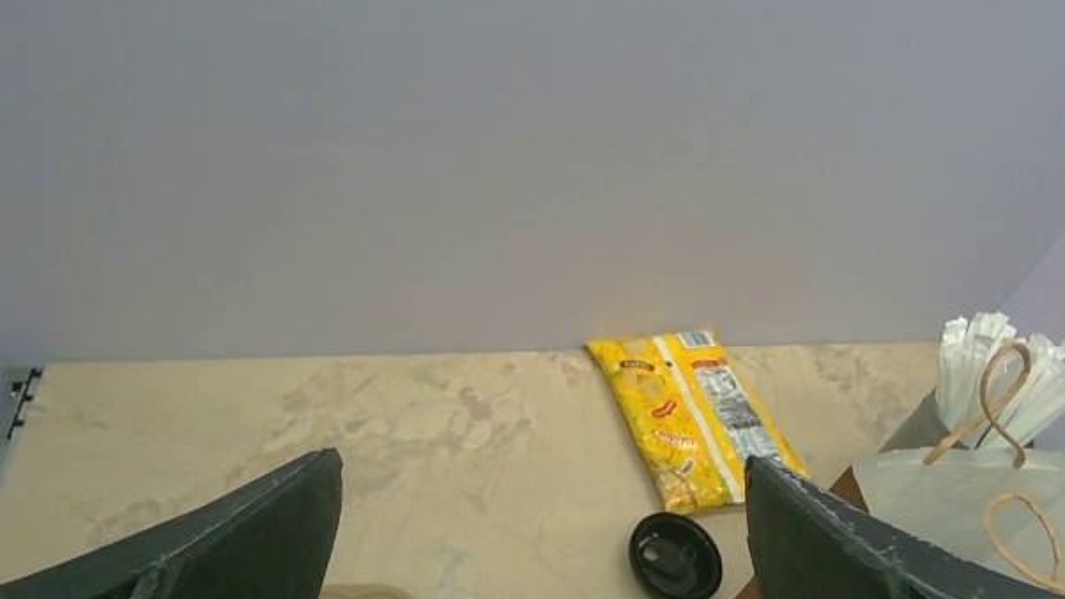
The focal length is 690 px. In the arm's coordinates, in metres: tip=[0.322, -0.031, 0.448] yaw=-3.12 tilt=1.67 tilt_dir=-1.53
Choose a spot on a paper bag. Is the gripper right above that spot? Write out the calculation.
Paper bag: pixel (938, 500)
Spot straight below the gripper: below the picture
Error right in the picture: about 0.285 m
Error up in the picture: about 0.163 m
Picture right, in the arm's axes = (cos(yaw), sin(yaw)) = (cos(-3.12), sin(-3.12)) = (-1.000, -0.022)
Picture up, in the arm's axes = (-sin(yaw), cos(yaw)) = (0.022, -1.000)
Move = error right * picture right + error up * picture up = 0.285 * (-1.000, -0.022) + 0.163 * (0.022, -1.000) = (-0.281, -0.169) m
Target = tip + move = (0.322, -0.031) + (-0.281, -0.169) = (0.041, -0.200) m
Length of the move = sqrt((-0.281)^2 + (-0.169)^2) = 0.328 m
Lined up (within 0.02 m)? 0.328 >= 0.02, so no
